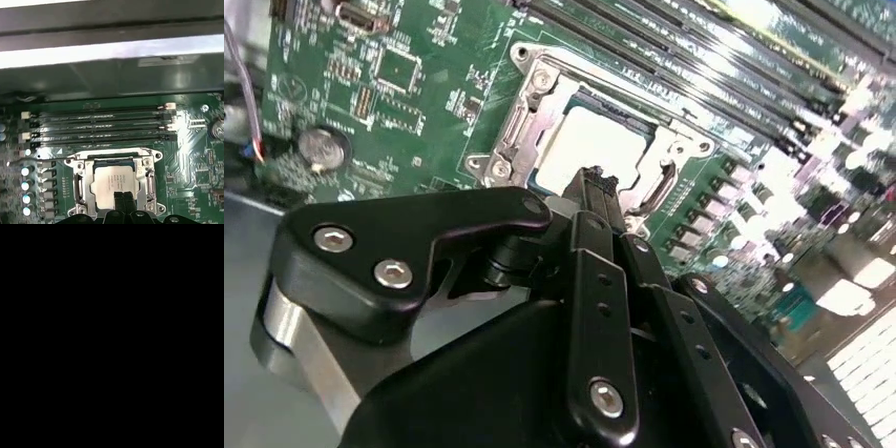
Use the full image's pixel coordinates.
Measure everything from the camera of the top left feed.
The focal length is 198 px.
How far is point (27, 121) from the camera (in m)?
0.193
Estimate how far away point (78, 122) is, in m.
0.208
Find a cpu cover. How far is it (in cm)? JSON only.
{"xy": [149, 184], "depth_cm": 20.0}
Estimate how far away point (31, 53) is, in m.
0.061
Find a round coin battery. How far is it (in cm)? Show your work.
Location: (221, 129)
Endpoints: (221, 119), (221, 140)
Apparent span = 140 − 119 = 21 px
Real span ≈ 2.1 cm
Depth = focal length × real span / apparent span = 198 × 2.1 / 21 = 19.8 cm
